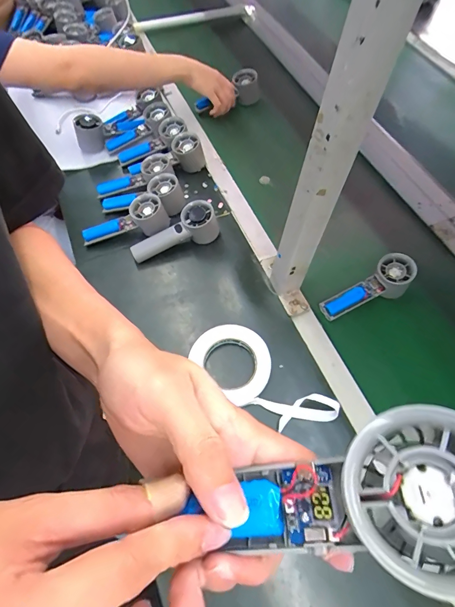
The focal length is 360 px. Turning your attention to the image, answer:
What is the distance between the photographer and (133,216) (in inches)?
24.63

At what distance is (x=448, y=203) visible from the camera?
0.681 metres

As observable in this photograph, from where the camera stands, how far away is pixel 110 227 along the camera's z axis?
0.644 m

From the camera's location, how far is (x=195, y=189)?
71.7cm

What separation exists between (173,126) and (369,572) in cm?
77.7

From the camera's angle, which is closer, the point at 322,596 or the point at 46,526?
the point at 46,526

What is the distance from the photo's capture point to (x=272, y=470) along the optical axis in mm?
164

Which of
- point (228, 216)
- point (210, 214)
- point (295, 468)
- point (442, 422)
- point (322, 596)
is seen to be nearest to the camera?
point (442, 422)

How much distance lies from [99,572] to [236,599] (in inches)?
15.61

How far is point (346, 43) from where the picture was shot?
30.1 centimetres

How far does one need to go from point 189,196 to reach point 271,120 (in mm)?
347

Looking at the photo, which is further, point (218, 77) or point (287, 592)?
point (218, 77)

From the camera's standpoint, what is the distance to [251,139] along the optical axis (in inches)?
31.33

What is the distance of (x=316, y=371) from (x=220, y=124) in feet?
1.961

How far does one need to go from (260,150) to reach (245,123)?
0.088 m

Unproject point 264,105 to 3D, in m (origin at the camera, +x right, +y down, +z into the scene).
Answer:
(0.097, -0.517, 0.936)

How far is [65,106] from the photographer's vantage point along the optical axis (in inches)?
32.80

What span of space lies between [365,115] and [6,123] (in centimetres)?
31.3

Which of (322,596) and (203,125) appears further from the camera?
(203,125)

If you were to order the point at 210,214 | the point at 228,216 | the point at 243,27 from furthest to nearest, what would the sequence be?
the point at 243,27 → the point at 228,216 → the point at 210,214

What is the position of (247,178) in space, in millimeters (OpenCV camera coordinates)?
(43, -271, 775)

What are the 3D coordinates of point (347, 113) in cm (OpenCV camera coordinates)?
(11.1, -17.6, 33.2)

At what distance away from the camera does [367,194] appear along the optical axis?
0.711 m
